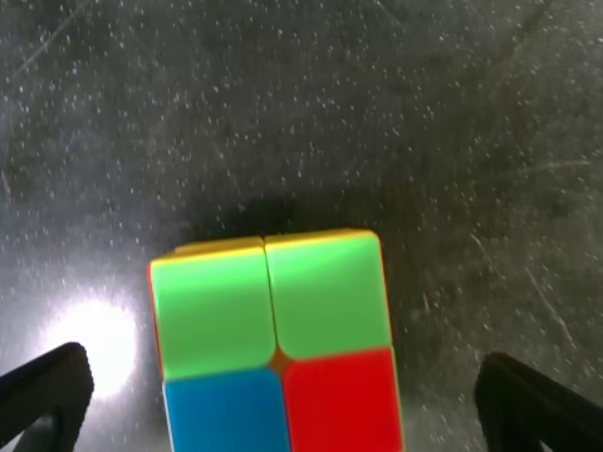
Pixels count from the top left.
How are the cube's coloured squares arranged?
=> In a two-by-two grid
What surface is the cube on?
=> The cube is on a dark, shiny surface with pale specks.
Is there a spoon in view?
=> No, there isn't.
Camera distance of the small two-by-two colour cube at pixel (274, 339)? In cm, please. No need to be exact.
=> About 10 centimeters
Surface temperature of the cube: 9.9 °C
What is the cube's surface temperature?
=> The cube's surface temperature is 9.9 °C.
